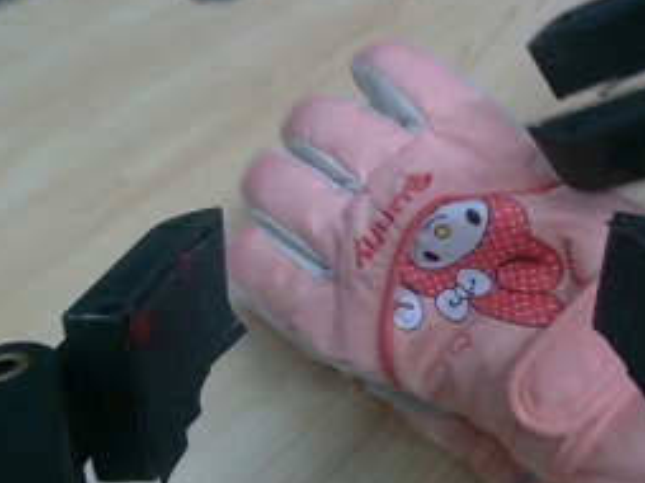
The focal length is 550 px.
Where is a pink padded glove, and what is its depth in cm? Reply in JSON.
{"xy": [417, 252], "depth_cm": 16.2}
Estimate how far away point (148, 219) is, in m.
0.26
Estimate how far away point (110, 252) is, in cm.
25.0
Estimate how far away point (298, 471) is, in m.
0.20
